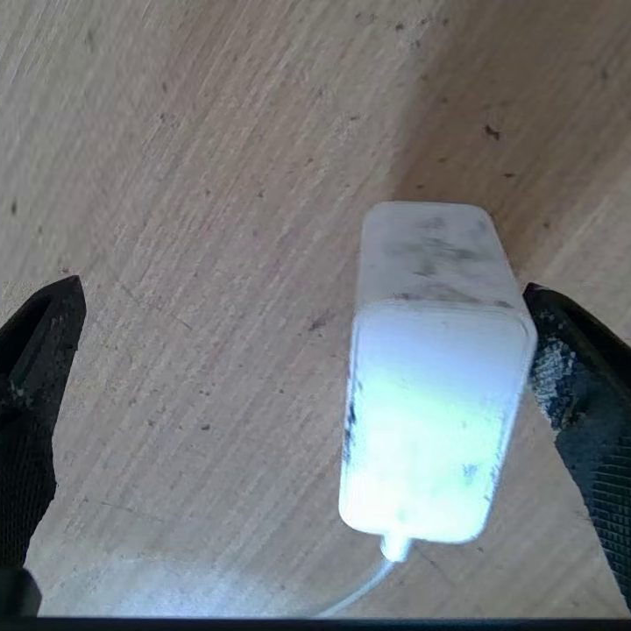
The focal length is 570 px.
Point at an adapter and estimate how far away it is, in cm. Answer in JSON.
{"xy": [434, 413], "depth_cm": 9.6}
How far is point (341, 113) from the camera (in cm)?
12.9
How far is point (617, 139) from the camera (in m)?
0.12
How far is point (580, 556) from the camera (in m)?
0.15
